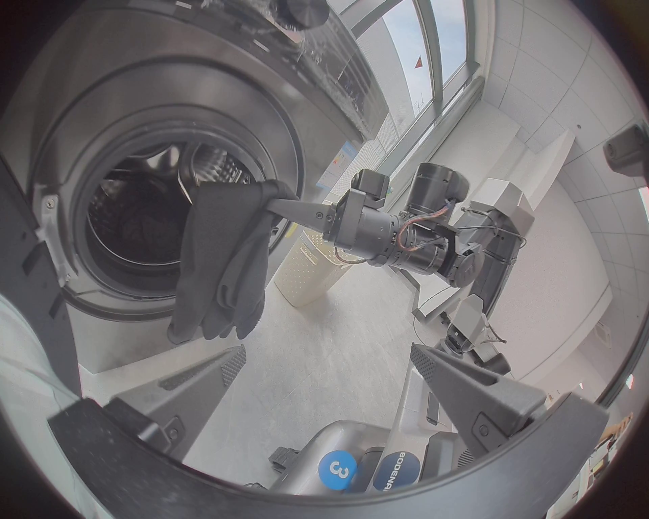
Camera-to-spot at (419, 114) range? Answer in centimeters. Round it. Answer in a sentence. The camera is separated from the spot at (419, 114) by 142 centimetres.
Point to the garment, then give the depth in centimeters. (223, 256), 17 centimetres
